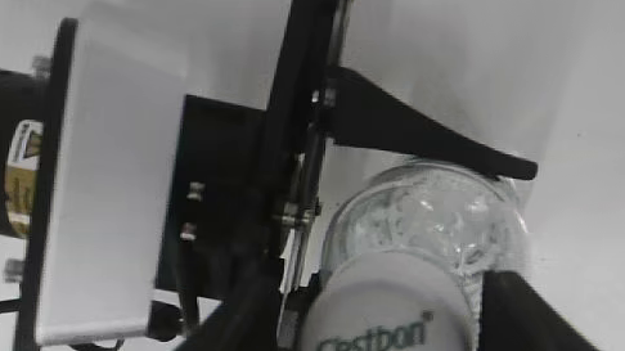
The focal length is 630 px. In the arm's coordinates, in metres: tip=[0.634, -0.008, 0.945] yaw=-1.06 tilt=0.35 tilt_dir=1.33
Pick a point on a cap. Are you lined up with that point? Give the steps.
Cap: pixel (385, 347)
Where the gripper would land: (379, 320)
Gap right in the picture ≈ 0.004 m
Gap up in the picture ≈ 0.000 m
Picture right, in the arm's axes = (cos(yaw), sin(yaw)) = (cos(-1.06), sin(-1.06)) = (0.489, -0.872)
Picture up, in the arm's axes = (-sin(yaw), cos(yaw)) = (0.872, 0.489)
Move = gap right * picture right + gap up * picture up = 0.004 * (0.489, -0.872) + 0.000 * (0.872, 0.489) = (0.002, -0.003) m
Goal = tip + move = (0.634, -0.008) + (0.002, -0.003) = (0.636, -0.011) m
Distance to move = sqrt(0.002^2 + (-0.003)^2) = 0.004 m
Lined up (within 0.02 m)? 0.004 < 0.02, so yes
